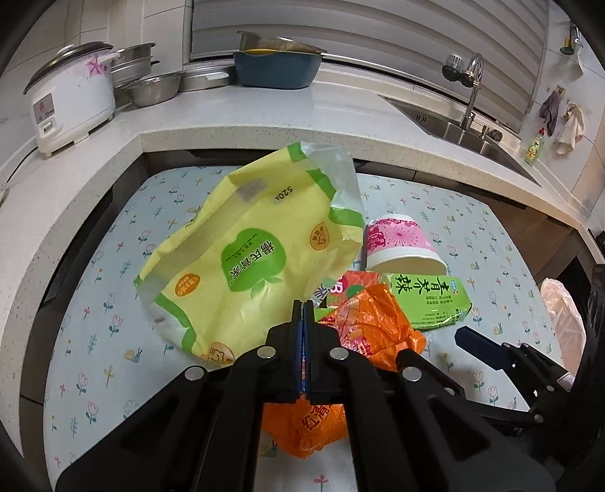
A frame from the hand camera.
lens-to-point at column 207, row 320 distance - 14 centimetres
depth to the point at column 372, row 159 - 35 centimetres
lens-to-point at column 152, row 127 distance - 31 centimetres
direct distance the point at column 207, row 320–the point at column 372, row 159 - 34 centimetres
the point at column 411, row 260 to the point at column 152, row 127 straight line - 44 centimetres
distance between the point at column 311, row 77 and the point at column 424, row 259 - 62 centimetres
measured depth of the point at column 424, row 259 - 20 centimetres
